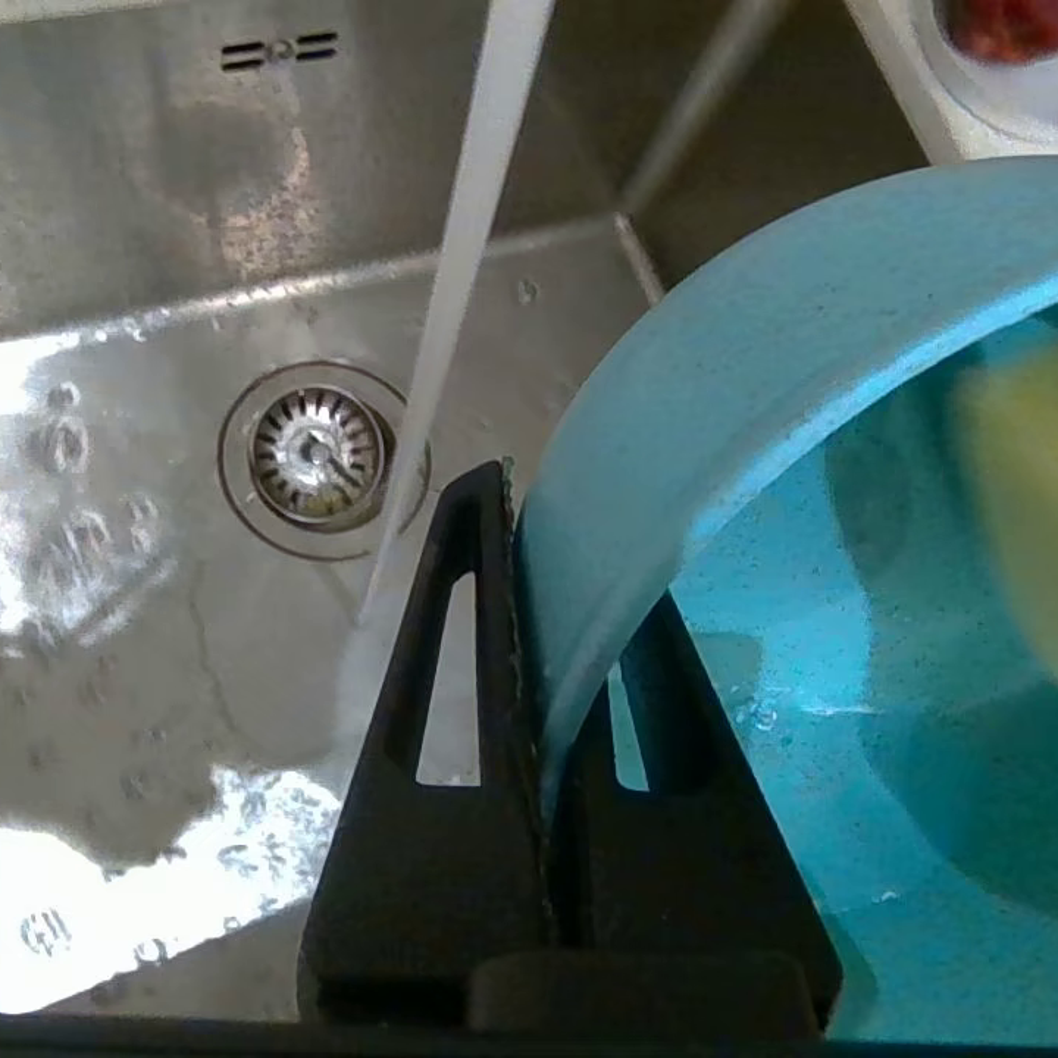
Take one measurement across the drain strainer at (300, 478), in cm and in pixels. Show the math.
Real size ≈ 10.9 cm
Endpoints: (286, 550), (323, 363)
Apparent size = √((323 − 286)² + (550 − 363)²) = 191 px
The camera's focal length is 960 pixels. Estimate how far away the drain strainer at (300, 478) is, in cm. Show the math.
Depth = focal length × real size ÷ apparent size = 960 × 10.9 ÷ 191 = 54.8 cm
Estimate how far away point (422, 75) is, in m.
0.423
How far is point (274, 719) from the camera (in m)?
0.486
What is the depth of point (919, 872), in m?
0.169
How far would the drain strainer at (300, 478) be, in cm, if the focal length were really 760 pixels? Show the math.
Depth = focal length × real size ÷ apparent size = 760 × 10.9 ÷ 191 = 43.4 cm
